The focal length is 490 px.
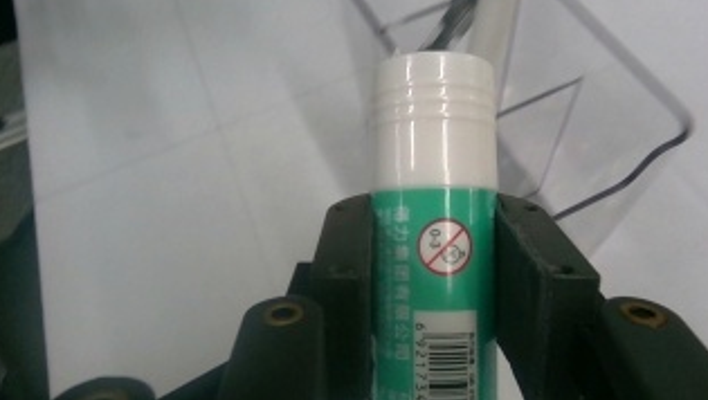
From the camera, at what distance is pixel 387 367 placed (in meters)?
0.086

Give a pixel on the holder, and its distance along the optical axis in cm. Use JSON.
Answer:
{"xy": [598, 131], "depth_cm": 24.5}

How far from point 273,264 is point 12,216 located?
107.4 cm

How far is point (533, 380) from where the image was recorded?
72mm

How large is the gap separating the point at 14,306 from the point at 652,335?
36.3 cm

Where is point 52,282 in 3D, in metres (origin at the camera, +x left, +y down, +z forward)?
(0.149, 0.041, 0.252)

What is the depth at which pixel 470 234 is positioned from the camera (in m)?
0.087

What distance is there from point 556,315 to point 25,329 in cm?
33.7

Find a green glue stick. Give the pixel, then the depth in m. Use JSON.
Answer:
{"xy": [434, 277], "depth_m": 0.085}

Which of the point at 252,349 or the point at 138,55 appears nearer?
the point at 252,349

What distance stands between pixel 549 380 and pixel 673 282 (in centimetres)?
17.3

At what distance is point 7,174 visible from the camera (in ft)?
3.727

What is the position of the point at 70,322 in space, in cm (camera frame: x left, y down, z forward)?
(13.4, 5.8, 24.0)

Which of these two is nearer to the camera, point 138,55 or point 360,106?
point 360,106

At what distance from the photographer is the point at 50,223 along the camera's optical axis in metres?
0.269

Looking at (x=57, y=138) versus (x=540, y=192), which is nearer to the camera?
(x=540, y=192)

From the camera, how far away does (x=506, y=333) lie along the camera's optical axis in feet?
0.274

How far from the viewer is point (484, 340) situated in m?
0.085

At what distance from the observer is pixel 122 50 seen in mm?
325
